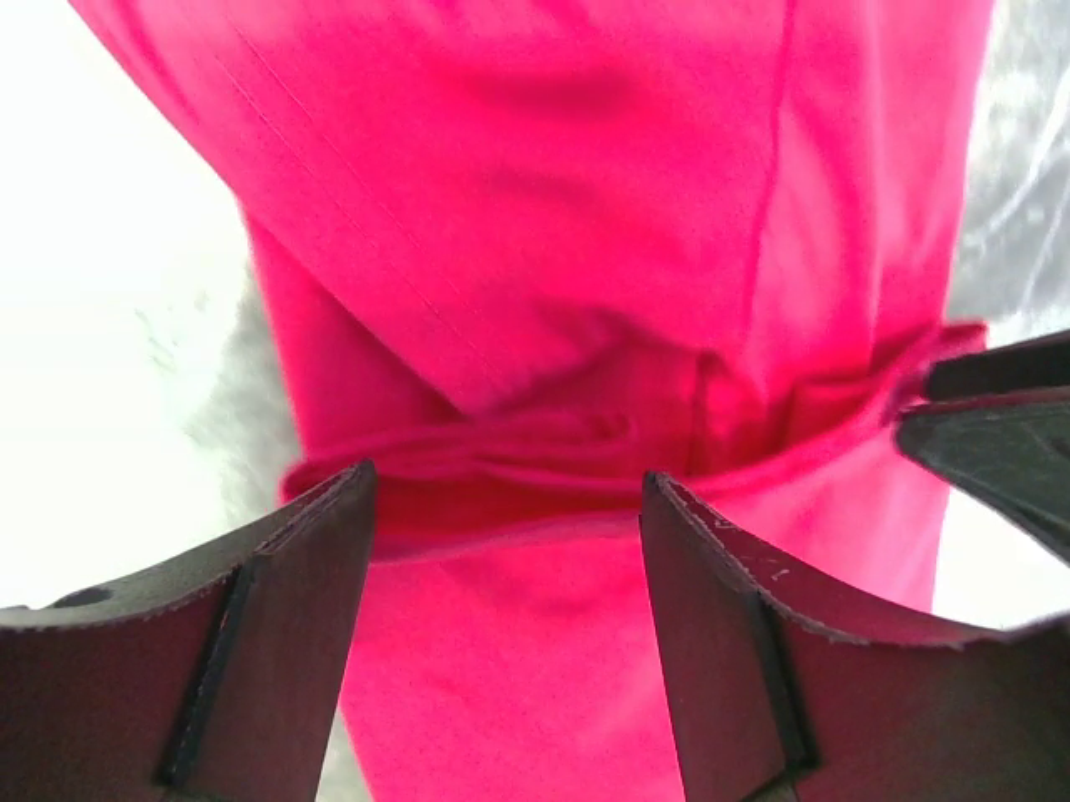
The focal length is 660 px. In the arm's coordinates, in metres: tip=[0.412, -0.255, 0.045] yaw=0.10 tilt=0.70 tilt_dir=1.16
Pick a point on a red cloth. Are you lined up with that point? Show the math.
Red cloth: pixel (580, 243)
Going straight down, the gripper lands at: (489, 464)
Gap right in the picture ≈ 0.021 m
Gap up in the picture ≈ 0.053 m
Picture right, in the arm's axes = (cos(yaw), sin(yaw)) = (cos(0.10), sin(0.10)) = (0.995, 0.100)
Picture up, in the arm's axes = (-sin(yaw), cos(yaw)) = (-0.100, 0.995)
Move = gap right × picture right + gap up × picture up = 0.021 × (0.995, 0.100) + 0.053 × (-0.100, 0.995) = (0.016, 0.055) m
Target = tip + move = (0.412, -0.255) + (0.016, 0.055) = (0.428, -0.200) m
Length of the move = √(0.016² + 0.055²) = 0.057 m
Lined up (within 0.02 m)? 0.057 ≥ 0.02, so no
